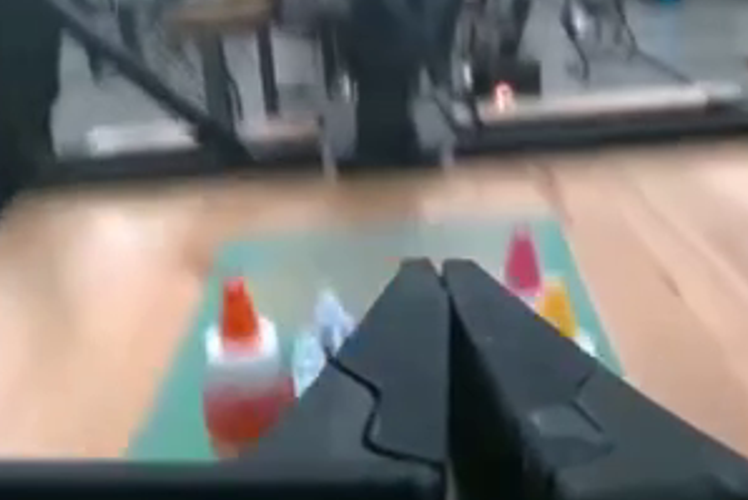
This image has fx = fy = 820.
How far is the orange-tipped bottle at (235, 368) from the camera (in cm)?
29.8
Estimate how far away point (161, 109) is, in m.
0.76
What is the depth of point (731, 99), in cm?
81.9
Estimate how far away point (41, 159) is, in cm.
79.7
